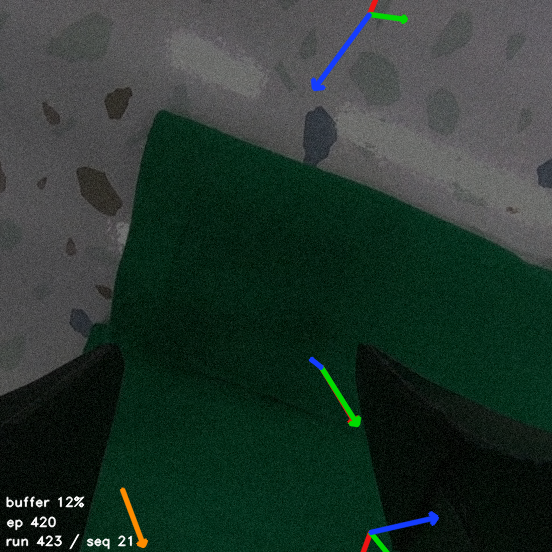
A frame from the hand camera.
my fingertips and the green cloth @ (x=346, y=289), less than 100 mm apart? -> Yes
